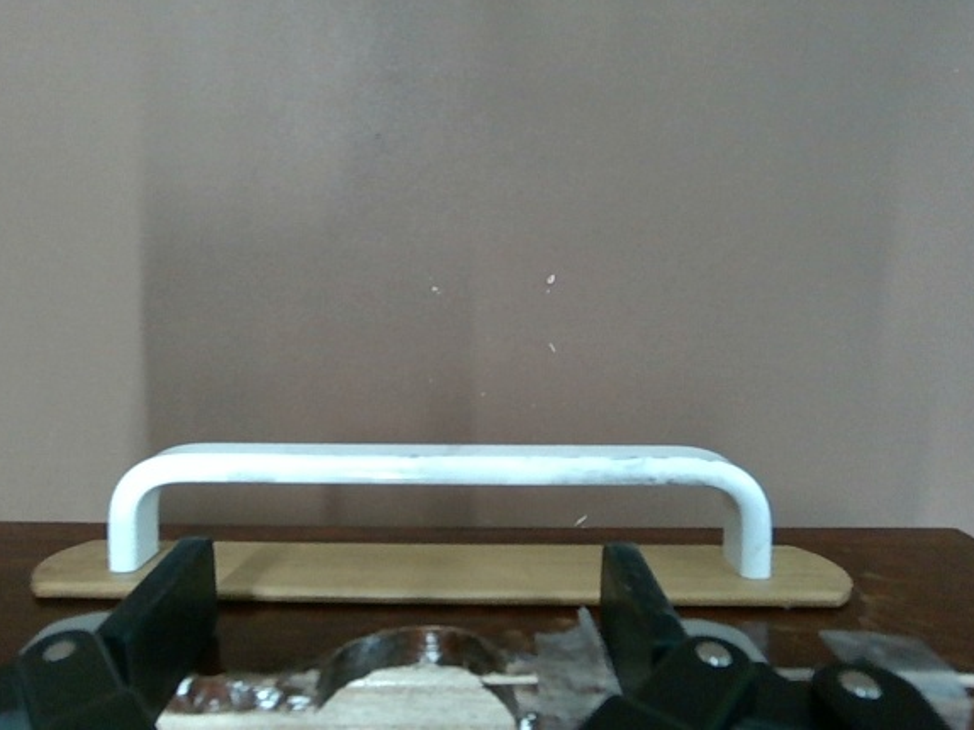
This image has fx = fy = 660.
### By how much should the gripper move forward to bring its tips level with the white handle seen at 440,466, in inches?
1.2

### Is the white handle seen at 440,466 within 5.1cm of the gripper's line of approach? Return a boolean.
true

